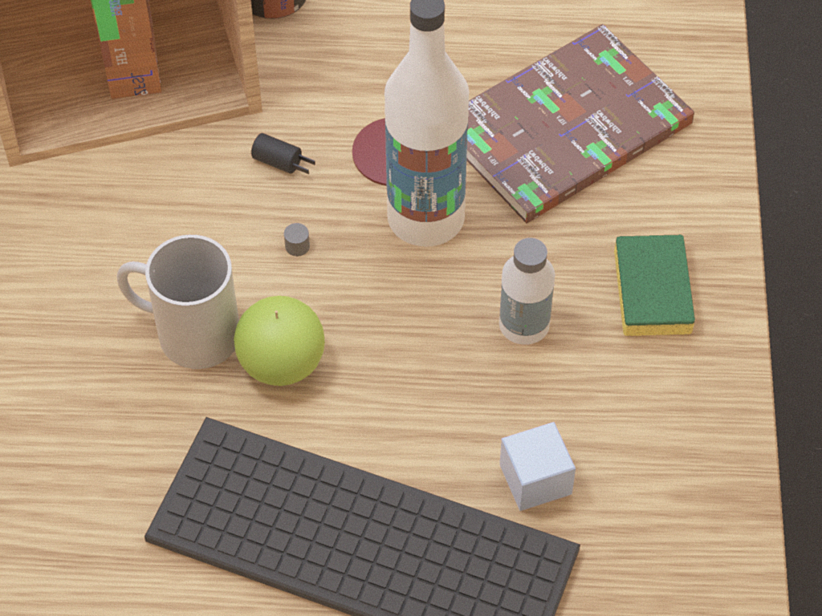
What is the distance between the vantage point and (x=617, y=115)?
1.910 metres

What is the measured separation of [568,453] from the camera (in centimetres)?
166.1

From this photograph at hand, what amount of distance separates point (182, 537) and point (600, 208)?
0.532m

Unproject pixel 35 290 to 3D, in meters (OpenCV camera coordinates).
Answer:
(-0.359, -0.017, 1.817)

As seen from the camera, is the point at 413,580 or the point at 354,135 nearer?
the point at 413,580

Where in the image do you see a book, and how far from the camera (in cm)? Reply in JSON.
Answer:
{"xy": [569, 122], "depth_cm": 190.5}

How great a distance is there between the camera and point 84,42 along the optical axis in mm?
1973

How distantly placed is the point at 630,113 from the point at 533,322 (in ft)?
0.934

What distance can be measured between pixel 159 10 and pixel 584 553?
0.751 m

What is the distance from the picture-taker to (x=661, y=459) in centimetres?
171.4

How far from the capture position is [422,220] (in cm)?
180.8

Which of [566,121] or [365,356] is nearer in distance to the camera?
[365,356]

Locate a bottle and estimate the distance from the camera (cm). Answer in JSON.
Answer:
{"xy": [526, 293], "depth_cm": 171.2}

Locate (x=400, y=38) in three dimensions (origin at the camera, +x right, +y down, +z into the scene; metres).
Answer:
(-0.011, -0.283, 1.993)

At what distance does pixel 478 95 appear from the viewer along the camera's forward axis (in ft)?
6.316

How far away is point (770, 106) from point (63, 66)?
1.487 m

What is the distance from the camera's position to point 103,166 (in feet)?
6.233

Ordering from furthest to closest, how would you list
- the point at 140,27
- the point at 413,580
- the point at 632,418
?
the point at 140,27 > the point at 632,418 > the point at 413,580

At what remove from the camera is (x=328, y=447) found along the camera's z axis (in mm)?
1721
